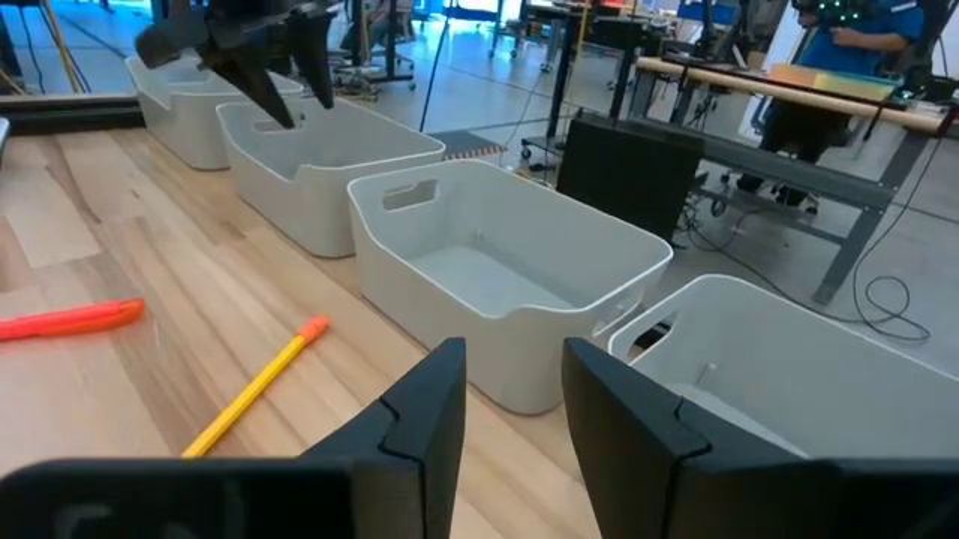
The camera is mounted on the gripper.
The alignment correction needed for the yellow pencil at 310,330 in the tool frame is 12 centimeters to the left and 9 centimeters down.
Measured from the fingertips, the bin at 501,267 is 31 centimeters away.
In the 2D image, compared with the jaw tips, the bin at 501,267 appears higher.
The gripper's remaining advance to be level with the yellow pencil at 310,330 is 18 centimeters.
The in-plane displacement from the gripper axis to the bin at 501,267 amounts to 1 centimeter to the right and 9 centimeters down.
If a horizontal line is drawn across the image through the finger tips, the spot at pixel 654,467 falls below it.
